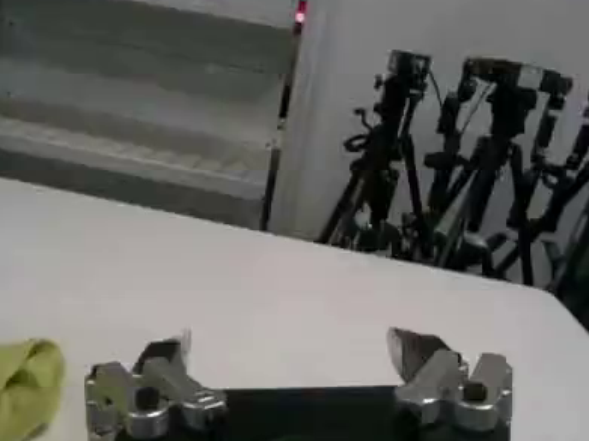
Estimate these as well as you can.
depth reading for the spot at pixel [344, 196]: 5 feet.
estimated depth of the spot at pixel [238, 29]: 4 feet.
measured depth of the spot at pixel [20, 35]: 5 feet.
the spot at pixel [341, 145] observed depth: 5 feet.
the spot at pixel [461, 276] distance from lens: 2 feet.
